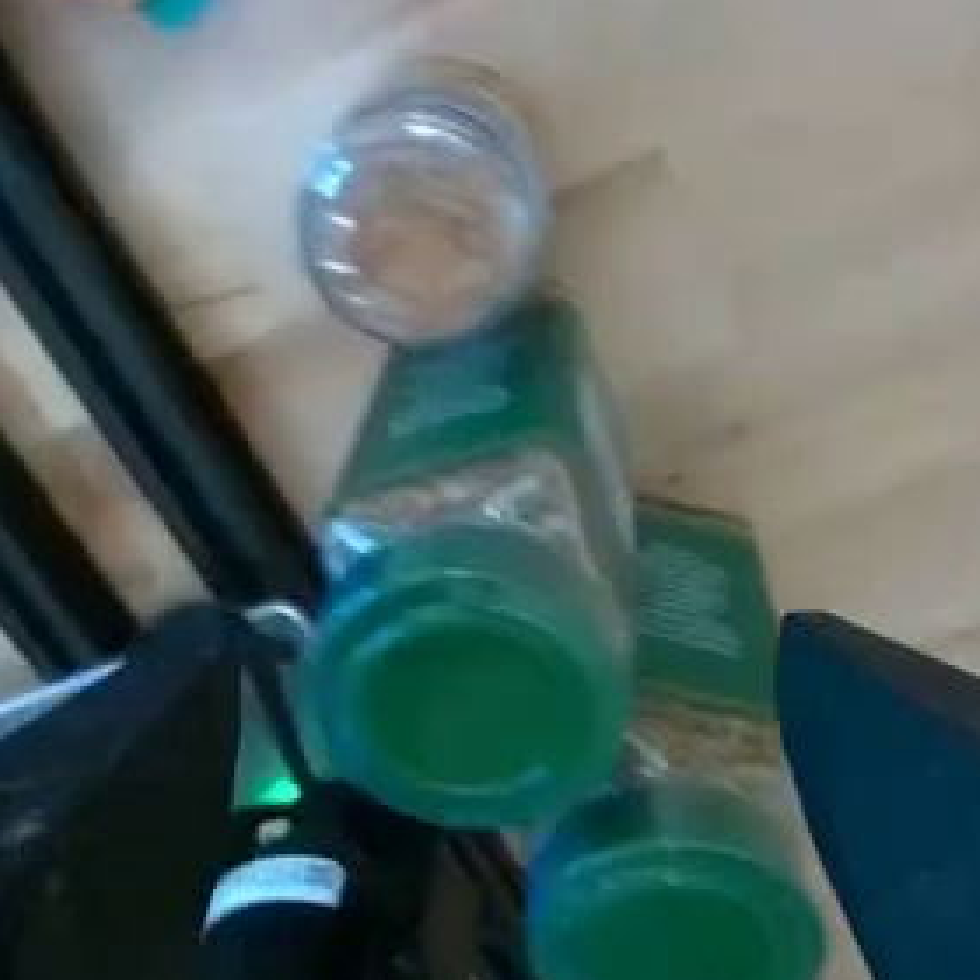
Prompt: If you extend the line from the green lid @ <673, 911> through the green-lidded spice jar @ <470, 684> beyond the green-lidded spice jar @ <470, 684>, does it keep heading left or right horizontally?
(A) left
(B) right
Response: A

Prompt: If I exchange the positions of the green-lidded spice jar @ <470, 684> and the green lid, which way does the green lid travel in this photo, right or left?
(A) left
(B) right
Response: A

